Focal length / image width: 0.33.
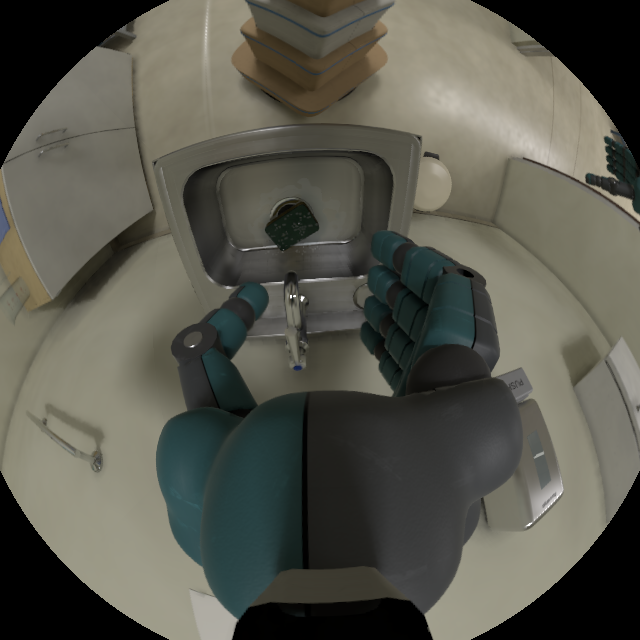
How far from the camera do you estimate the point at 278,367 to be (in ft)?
1.21

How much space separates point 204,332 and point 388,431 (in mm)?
116

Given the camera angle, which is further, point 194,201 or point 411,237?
point 411,237

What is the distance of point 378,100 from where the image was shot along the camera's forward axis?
623 mm

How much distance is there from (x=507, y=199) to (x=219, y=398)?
1792 mm

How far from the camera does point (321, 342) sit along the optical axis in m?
0.41

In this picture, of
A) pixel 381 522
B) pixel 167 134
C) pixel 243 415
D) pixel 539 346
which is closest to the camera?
pixel 381 522

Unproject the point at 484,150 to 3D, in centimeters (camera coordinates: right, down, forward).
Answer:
(103.4, -106.5, 74.0)

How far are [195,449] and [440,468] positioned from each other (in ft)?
0.17

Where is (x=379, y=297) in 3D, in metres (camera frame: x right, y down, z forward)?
(0.044, -0.017, 0.153)

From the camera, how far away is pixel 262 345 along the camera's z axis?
402mm

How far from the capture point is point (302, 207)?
0.36m

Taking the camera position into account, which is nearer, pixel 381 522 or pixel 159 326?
pixel 381 522

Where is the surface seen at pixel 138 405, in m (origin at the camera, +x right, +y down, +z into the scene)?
(-0.361, 0.170, 0.291)

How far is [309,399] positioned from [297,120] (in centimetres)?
118.8

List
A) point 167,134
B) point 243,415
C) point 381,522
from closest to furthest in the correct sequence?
1. point 381,522
2. point 243,415
3. point 167,134

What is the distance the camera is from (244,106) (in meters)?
0.61

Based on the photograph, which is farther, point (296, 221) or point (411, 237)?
point (411, 237)

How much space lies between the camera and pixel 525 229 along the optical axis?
0.82 meters

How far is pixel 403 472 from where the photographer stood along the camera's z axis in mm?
22

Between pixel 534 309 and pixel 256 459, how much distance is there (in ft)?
2.84

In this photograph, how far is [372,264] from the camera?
0.38 meters

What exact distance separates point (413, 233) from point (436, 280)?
0.85m
